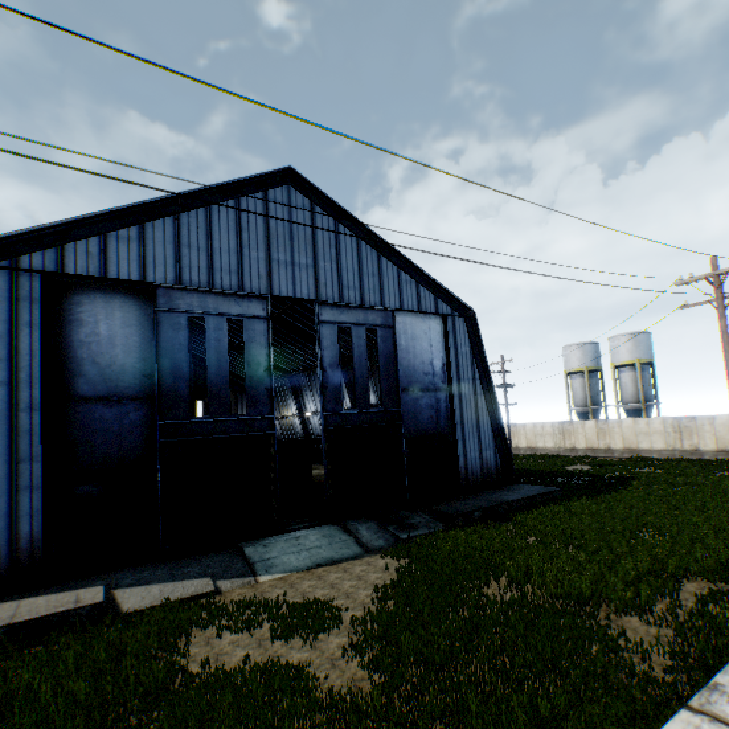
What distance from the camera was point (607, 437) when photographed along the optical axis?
131ft

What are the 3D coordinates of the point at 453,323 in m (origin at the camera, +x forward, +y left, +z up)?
(25.53, -5.40, 2.45)

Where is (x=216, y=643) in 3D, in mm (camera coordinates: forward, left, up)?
(10362, 3668, -6950)

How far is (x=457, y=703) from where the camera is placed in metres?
6.91

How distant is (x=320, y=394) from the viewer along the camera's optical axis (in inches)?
793

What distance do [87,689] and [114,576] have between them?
6.78 meters

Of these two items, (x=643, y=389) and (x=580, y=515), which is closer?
(x=580, y=515)

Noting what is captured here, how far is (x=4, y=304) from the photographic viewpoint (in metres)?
14.9

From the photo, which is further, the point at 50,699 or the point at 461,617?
the point at 461,617

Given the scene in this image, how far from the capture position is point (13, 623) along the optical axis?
1109 cm

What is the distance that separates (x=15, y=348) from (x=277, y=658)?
13.3m

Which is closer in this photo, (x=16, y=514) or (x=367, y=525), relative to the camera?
(x=16, y=514)

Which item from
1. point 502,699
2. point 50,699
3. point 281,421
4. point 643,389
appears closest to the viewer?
point 502,699

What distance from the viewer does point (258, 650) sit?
32.4 ft

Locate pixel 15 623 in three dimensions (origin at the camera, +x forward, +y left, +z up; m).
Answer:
(11.10, 9.07, -6.76)

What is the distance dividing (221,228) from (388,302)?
897 centimetres

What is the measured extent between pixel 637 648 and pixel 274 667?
7.61 meters

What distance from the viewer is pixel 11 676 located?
8.85 metres

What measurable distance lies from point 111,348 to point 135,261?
353 centimetres

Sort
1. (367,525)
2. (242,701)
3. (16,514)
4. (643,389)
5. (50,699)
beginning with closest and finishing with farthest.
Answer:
(242,701) → (50,699) → (16,514) → (367,525) → (643,389)

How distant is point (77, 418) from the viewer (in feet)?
51.8

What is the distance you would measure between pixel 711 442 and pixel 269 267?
1440 inches

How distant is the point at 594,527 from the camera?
16.3 meters
